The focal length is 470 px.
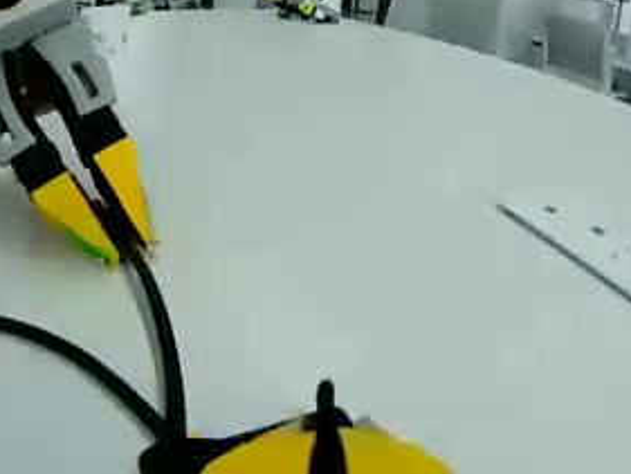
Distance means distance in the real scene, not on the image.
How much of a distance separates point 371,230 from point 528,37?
113.96 inches

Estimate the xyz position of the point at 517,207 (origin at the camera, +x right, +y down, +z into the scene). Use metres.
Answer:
(0.127, -0.017, 0.279)

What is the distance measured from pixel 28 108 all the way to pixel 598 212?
364 millimetres

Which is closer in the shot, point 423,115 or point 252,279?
point 252,279

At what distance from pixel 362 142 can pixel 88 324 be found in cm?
26.0

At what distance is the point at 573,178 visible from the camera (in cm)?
34.3

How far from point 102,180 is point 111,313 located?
6.4 centimetres

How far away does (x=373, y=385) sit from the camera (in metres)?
0.15

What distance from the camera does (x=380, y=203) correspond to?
10.87 inches

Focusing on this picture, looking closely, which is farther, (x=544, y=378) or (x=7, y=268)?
(x=7, y=268)

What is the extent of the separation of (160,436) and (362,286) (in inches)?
4.33

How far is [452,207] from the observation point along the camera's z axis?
27.9 centimetres

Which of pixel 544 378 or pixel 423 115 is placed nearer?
pixel 544 378

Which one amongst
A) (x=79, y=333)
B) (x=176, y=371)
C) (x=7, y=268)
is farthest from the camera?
(x=7, y=268)

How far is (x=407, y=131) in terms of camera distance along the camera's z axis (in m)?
0.40

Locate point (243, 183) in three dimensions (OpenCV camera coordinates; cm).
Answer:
(-4.4, -3.3, 28.6)

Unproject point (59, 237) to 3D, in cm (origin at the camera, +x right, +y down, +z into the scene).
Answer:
(-13.0, 0.2, 21.6)

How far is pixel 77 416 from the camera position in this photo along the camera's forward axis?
0.13 metres

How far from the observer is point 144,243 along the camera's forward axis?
204mm

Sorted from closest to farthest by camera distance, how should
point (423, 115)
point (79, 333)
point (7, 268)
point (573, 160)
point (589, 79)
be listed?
1. point (79, 333)
2. point (7, 268)
3. point (573, 160)
4. point (423, 115)
5. point (589, 79)

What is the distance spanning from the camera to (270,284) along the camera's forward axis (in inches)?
7.92

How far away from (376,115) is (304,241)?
24.5 centimetres

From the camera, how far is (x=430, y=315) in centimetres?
19.0
